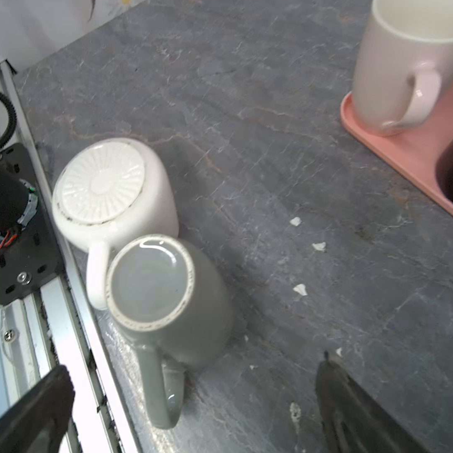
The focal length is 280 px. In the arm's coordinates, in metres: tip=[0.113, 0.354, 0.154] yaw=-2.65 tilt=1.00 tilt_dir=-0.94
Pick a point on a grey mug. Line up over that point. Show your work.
Grey mug: at (169, 305)
Going straight down, the gripper lands at: (230, 388)
Error right in the picture ≈ -0.020 m
Error up in the picture ≈ 0.035 m
Picture right, in the arm's axes = (cos(yaw), sin(yaw)) = (cos(-2.65), sin(-2.65)) = (-0.882, -0.472)
Picture up, in the arm's axes = (-sin(yaw), cos(yaw)) = (0.472, -0.882)
Move = error right × picture right + error up × picture up = -0.020 × (-0.882, -0.472) + 0.035 × (0.472, -0.882) = (0.034, -0.021) m
New position = tip + move = (0.113, 0.354) + (0.034, -0.021) = (0.147, 0.333) m
Distance to move = √(0.034² + (-0.021)²) = 0.040 m
Lined up before the move (within 0.02 m)? 0.040 ≥ 0.02, so no
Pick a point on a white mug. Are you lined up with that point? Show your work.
White mug: at (433, 21)
Going straight down, the gripper lands at: (230, 388)
Error right in the picture ≈ 0.193 m
Error up in the picture ≈ 0.245 m
Picture right, in the arm's axes = (cos(yaw), sin(yaw)) = (cos(-2.65), sin(-2.65)) = (-0.882, -0.472)
Picture up, in the arm's axes = (-sin(yaw), cos(yaw)) = (0.472, -0.882)
Move = error right × picture right + error up × picture up = 0.193 × (-0.882, -0.472) + 0.245 × (0.472, -0.882) = (-0.055, -0.307) m
New position = tip + move = (0.113, 0.354) + (-0.055, -0.307) = (0.058, 0.047) m
Distance to move = √((-0.055)² + (-0.307)²) = 0.312 m
Lined up (within 0.02 m)? 0.312 ≥ 0.02, so no
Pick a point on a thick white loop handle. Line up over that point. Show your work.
Thick white loop handle: at (100, 250)
Going straight down, the gripper lands at: (230, 388)
Error right in the picture ≈ -0.078 m
Error up in the picture ≈ 0.079 m
Picture right, in the arm's axes = (cos(yaw), sin(yaw)) = (cos(-2.65), sin(-2.65)) = (-0.882, -0.472)
Picture up, in the arm's axes = (-sin(yaw), cos(yaw)) = (0.472, -0.882)
Move = error right × picture right + error up × picture up = -0.078 × (-0.882, -0.472) + 0.079 × (0.472, -0.882) = (0.106, -0.033) m
New position = tip + move = (0.113, 0.354) + (0.106, -0.033) = (0.219, 0.321) m
Distance to move = √(0.106² + (-0.033)²) = 0.111 m
Lined up before the move (within 0.02 m)? 0.111 ≥ 0.02, so no
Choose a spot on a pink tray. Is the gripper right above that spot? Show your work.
Pink tray: at (411, 151)
Going straight down, the gripper lands at: (230, 388)
Error right in the picture ≈ 0.186 m
Error up in the picture ≈ 0.182 m
Picture right, in the arm's axes = (cos(yaw), sin(yaw)) = (cos(-2.65), sin(-2.65)) = (-0.882, -0.472)
Picture up, in the arm's axes = (-sin(yaw), cos(yaw)) = (0.472, -0.882)
Move = error right × picture right + error up × picture up = 0.186 × (-0.882, -0.472) + 0.182 × (0.472, -0.882) = (-0.078, -0.248) m
New position = tip + move = (0.113, 0.354) + (-0.078, -0.248) = (0.035, 0.106) m
Distance to move = √((-0.078)² + (-0.248)²) = 0.260 m
Lined up (within 0.02 m)? 0.260 ≥ 0.02, so no
